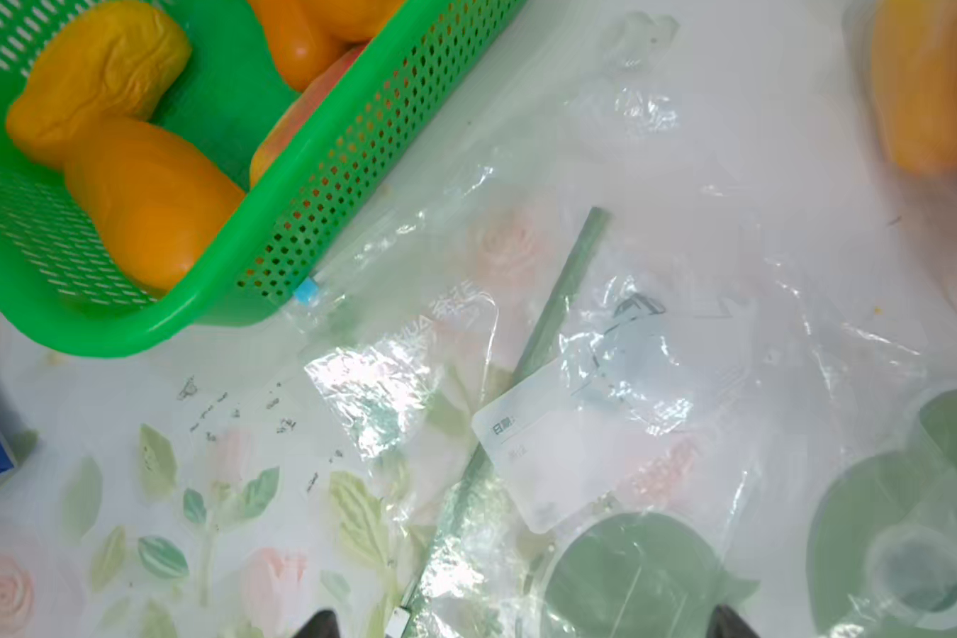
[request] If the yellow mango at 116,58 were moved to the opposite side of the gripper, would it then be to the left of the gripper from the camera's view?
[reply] no
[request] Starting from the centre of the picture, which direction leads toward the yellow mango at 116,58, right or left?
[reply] left
